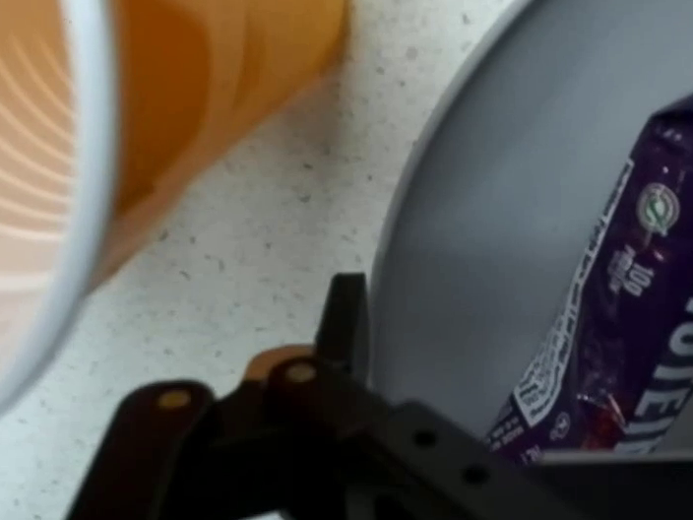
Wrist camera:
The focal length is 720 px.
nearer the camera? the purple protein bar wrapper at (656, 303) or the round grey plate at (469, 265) Pretty sure it's the purple protein bar wrapper.
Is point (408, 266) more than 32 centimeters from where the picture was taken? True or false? False
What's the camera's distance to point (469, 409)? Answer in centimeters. It's 18.8 centimeters away.
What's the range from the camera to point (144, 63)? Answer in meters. 0.064 meters, roughly.
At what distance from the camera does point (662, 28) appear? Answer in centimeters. Around 14.2 centimeters.
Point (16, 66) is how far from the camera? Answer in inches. Looks like 5.8 inches.
